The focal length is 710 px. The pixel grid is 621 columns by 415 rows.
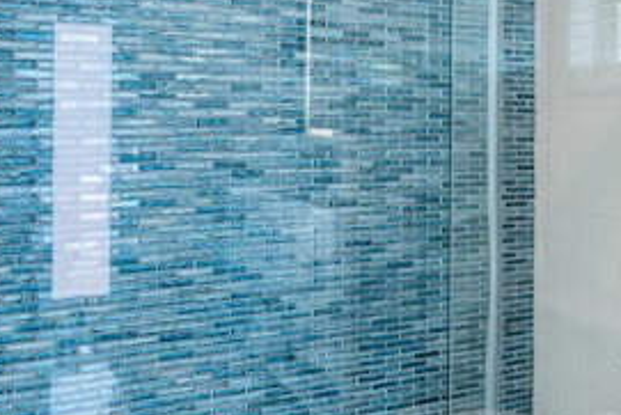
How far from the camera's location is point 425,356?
2050 millimetres

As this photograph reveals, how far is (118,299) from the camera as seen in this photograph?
180 centimetres

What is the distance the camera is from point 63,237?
1.74 metres

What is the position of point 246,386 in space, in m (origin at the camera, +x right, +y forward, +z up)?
(-0.16, 1.94, -0.45)

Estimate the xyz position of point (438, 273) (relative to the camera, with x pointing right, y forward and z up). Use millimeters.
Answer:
(368, 2024, -182)

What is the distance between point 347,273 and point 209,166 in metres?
0.48

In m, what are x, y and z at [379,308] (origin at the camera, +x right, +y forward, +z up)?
(0.20, 2.01, -0.27)

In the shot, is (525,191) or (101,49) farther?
(101,49)

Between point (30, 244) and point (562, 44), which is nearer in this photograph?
point (562, 44)

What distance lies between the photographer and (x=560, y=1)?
50.3 inches

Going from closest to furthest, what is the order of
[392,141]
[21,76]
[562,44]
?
[562,44], [21,76], [392,141]

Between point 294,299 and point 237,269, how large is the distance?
0.18 m

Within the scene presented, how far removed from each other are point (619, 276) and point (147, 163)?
43.8 inches

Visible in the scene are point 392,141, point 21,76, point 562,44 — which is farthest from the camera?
point 392,141

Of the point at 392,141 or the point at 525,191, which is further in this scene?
the point at 392,141

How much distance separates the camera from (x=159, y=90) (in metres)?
1.76

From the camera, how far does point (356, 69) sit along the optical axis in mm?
1905

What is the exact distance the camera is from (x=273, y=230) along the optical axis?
1.91m

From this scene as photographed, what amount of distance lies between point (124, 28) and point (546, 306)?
114cm

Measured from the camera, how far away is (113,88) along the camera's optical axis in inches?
67.7

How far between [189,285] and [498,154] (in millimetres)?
895

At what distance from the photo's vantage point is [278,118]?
1.86m

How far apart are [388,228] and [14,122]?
0.98 m
